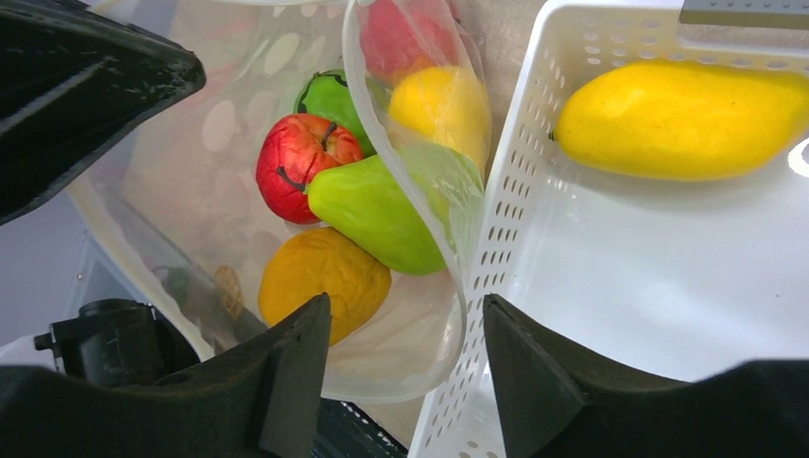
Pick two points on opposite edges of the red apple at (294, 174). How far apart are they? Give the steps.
True size ~ 6.5 cm
Endpoints: (270, 209), (331, 122)
Apparent size = sqrt((331 - 270)**2 + (209 - 122)**2) = 106 px
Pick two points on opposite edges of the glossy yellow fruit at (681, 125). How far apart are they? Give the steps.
True size ~ 6.1 cm
Endpoints: (677, 180), (687, 63)
Apparent size = sqrt((687 - 677)**2 + (180 - 63)**2) = 117 px
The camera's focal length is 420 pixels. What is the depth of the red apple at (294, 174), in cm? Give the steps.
Distance = focal length * true size / apparent size = 420 * 6.5 / 106 = 25.8 cm
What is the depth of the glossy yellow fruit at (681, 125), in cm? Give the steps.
Distance = focal length * true size / apparent size = 420 * 6.1 / 117 = 21.9 cm
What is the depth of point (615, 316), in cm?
26.8
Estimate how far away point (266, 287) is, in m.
0.221
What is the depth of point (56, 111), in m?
0.117
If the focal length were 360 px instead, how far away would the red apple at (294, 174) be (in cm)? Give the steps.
Distance = focal length * true size / apparent size = 360 * 6.5 / 106 = 22.1 cm
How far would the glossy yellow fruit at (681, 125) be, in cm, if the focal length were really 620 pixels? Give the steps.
Distance = focal length * true size / apparent size = 620 * 6.1 / 117 = 32.3 cm
